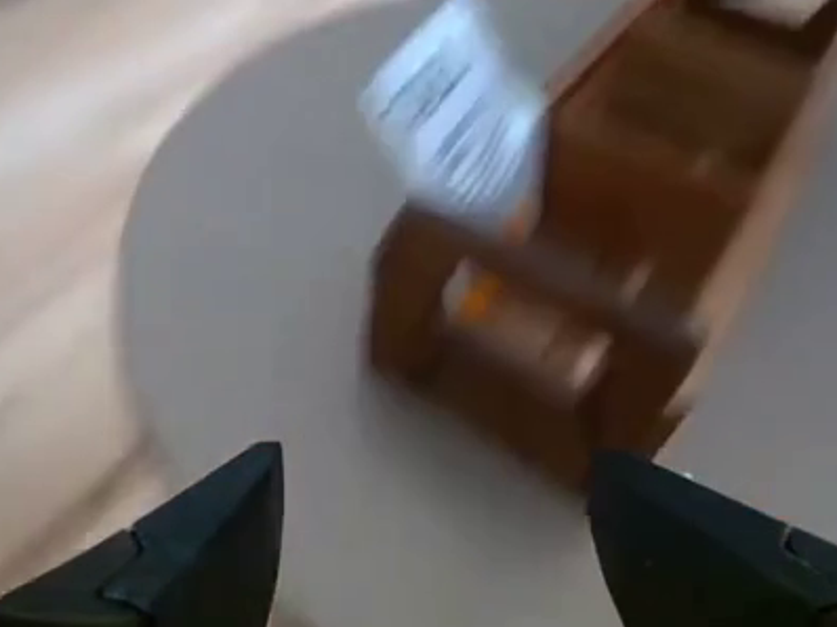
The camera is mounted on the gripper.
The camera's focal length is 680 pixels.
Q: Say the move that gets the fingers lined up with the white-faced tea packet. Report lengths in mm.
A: 7 mm to the right and 56 mm up.
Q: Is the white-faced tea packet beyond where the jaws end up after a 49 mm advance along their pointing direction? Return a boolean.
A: True
